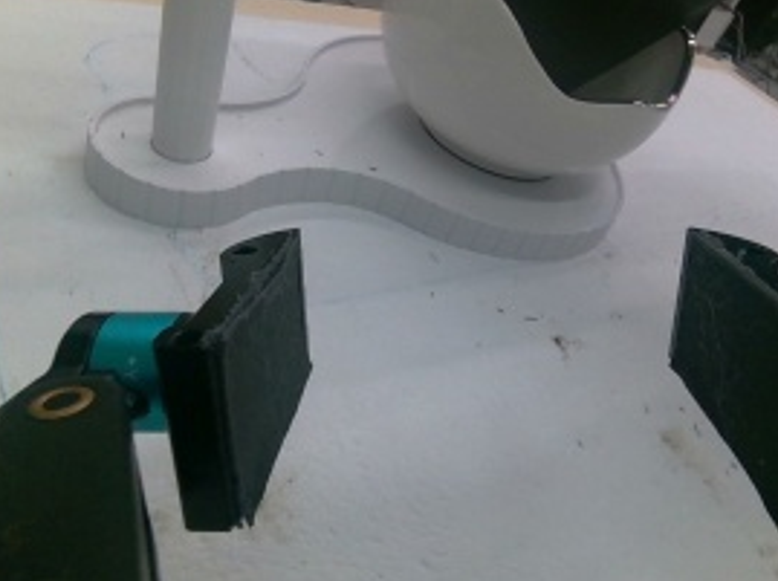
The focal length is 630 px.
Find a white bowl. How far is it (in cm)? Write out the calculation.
Pixel: (524, 131)
Edge pixels: (386, 13), (651, 129)
Size in pixels = sqrt((651 - 386)**2 + (129 - 13)**2) = 289 px
Physical size ~ 11.7 cm
Distance from the camera = focal length * physical size / size in pixels = 630 * 11.7 / 289 = 25.5 cm
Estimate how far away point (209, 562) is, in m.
0.14
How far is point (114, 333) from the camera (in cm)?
7.9
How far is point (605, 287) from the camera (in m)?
0.28
